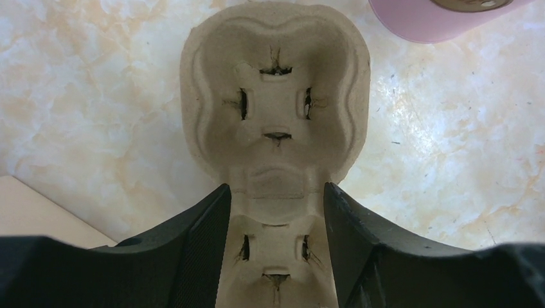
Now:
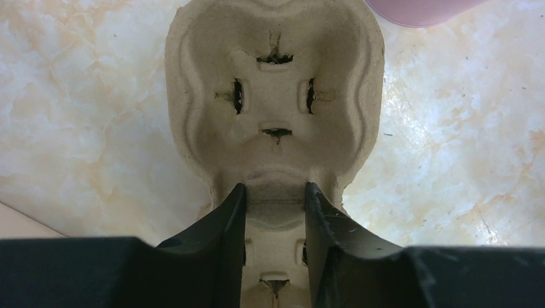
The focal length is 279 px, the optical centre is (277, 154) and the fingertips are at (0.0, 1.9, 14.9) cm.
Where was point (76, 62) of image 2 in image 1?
[111, 66]
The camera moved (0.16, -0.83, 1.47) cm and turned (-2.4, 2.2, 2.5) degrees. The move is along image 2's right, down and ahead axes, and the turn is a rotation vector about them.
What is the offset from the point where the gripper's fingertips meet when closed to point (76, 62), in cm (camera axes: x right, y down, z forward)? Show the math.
In image 1: (111, 66)
Lens distortion: small, but the point shifts too little to triangulate reliably
Depth by eye ≈ 21.4 cm
Right of the camera ≈ -15.7 cm
Down from the camera ≈ -7.1 cm
Offset = (right, down, depth) - fingertips = (-15.7, -7.1, 21.4) - (0.0, 1.9, 14.9) = (-15.7, -9.0, 6.5) cm
If I closed now, would that point be between the fingertips? no
